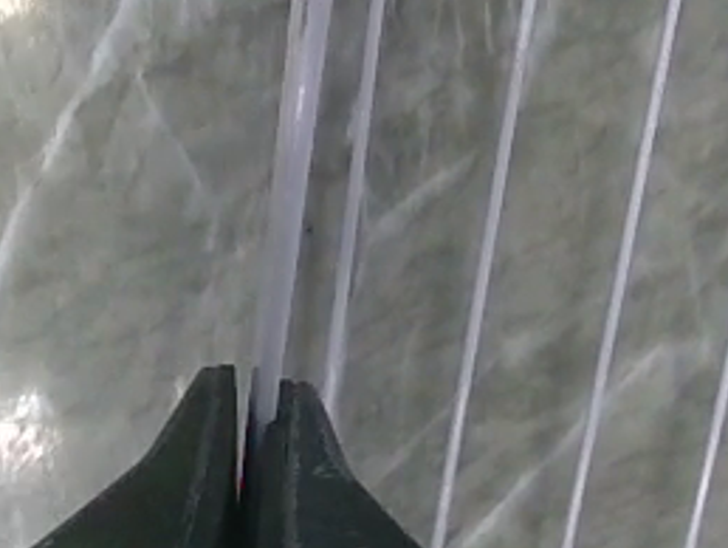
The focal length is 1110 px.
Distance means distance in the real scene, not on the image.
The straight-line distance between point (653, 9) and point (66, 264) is 5.6 inches.
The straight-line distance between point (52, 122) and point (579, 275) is 4.9 inches.
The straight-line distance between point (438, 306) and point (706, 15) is 3.5 inches.
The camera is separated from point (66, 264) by 9.2 inches.
